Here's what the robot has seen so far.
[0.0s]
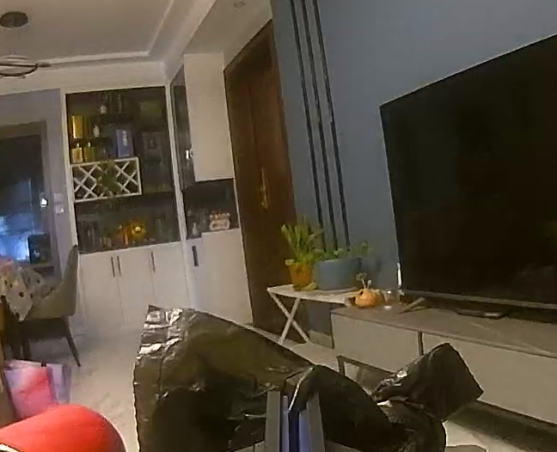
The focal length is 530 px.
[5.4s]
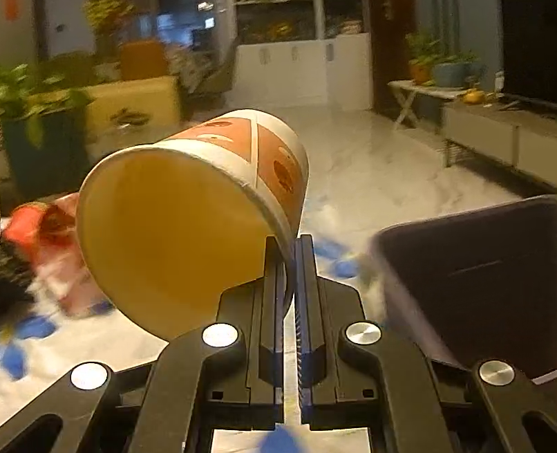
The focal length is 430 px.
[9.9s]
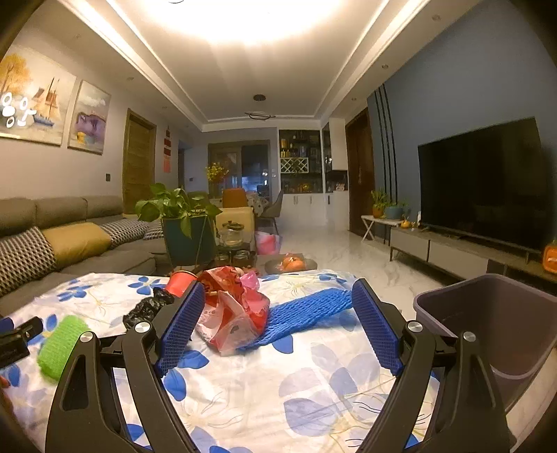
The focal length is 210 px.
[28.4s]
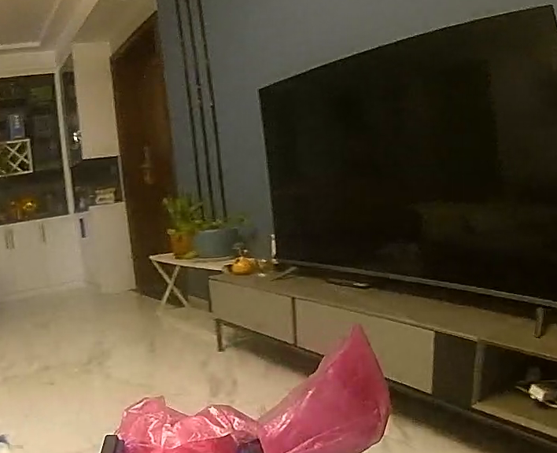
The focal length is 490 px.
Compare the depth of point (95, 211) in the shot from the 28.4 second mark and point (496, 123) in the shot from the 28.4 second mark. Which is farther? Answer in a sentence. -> My answer is point (95, 211) in the shot from the 28.4 second mark.
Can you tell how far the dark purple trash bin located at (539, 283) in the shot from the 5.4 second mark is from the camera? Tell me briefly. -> Roughly 0.38 m from the viewpoint.
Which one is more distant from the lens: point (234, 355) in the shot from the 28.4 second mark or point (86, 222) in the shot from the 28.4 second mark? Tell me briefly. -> Point (86, 222) in the shot from the 28.4 second mark.
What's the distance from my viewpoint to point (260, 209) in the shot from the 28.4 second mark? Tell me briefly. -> Close to 2.63 m.
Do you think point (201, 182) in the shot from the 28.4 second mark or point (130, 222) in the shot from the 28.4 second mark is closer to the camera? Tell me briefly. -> Point (201, 182) in the shot from the 28.4 second mark.
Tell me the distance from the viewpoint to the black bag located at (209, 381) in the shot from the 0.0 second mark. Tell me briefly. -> Maybe 0.13 m.
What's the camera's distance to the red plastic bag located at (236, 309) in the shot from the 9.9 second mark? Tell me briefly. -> 0.24 m from the camera.
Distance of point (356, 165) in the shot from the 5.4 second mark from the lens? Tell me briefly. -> 2.54 m, roughly.
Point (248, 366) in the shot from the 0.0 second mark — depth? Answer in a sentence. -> It's roughly 0.13 m from the lens.
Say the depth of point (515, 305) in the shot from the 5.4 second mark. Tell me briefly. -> About 0.40 m from the camera.
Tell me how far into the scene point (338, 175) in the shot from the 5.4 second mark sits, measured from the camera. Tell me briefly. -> About 2.42 m.
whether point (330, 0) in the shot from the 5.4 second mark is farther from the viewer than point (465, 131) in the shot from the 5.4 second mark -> yes
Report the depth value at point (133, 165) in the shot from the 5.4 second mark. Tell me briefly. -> Roughly 0.13 m.
